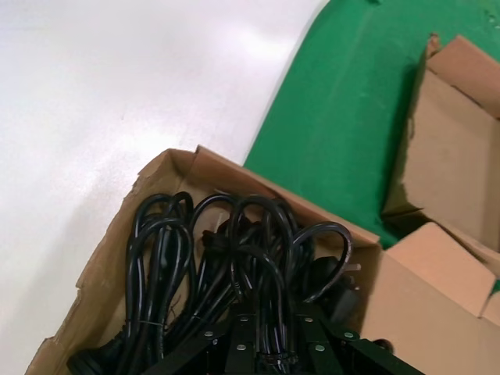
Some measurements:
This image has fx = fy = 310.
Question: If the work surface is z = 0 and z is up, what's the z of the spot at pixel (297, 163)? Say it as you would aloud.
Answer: Zero inches.

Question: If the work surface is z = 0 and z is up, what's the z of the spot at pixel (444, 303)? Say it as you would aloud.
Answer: One inch.

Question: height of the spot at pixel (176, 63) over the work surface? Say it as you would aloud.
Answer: Zero inches.

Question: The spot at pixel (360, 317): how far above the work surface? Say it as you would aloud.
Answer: Two inches.

